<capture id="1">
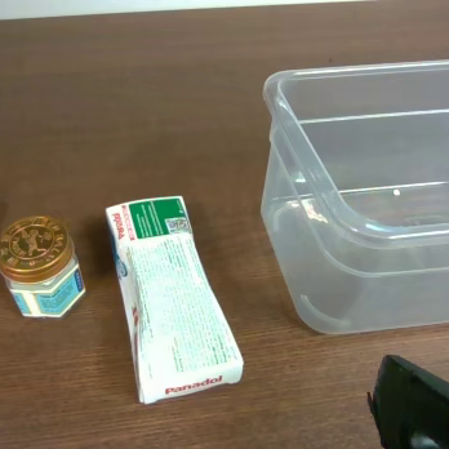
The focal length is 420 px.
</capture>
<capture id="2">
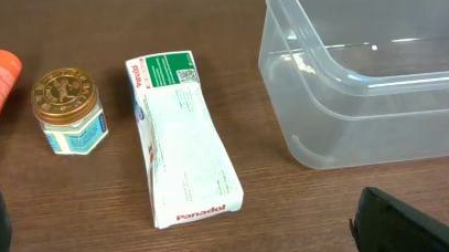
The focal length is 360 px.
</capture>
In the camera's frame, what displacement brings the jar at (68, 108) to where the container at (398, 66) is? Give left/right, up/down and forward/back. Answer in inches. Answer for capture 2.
10.0 inches right / 1.2 inches up / 3.6 inches forward
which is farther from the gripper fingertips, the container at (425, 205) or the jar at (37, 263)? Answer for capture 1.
The container
